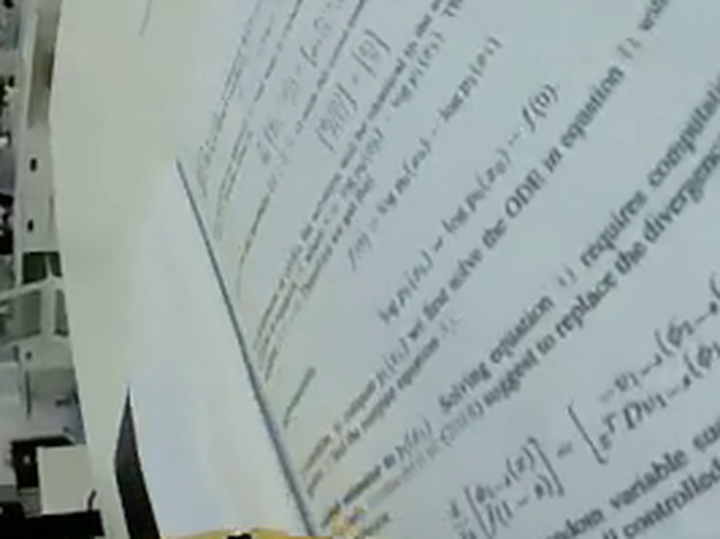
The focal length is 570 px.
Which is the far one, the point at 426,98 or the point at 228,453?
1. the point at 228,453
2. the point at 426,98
1. the point at 228,453
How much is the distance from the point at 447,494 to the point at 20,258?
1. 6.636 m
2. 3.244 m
2. 3.244 m
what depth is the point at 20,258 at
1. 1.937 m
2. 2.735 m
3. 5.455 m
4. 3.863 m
2. 2.735 m
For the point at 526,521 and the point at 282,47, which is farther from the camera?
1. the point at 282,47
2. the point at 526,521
1. the point at 282,47
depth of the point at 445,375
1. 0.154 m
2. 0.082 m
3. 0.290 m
2. 0.082 m
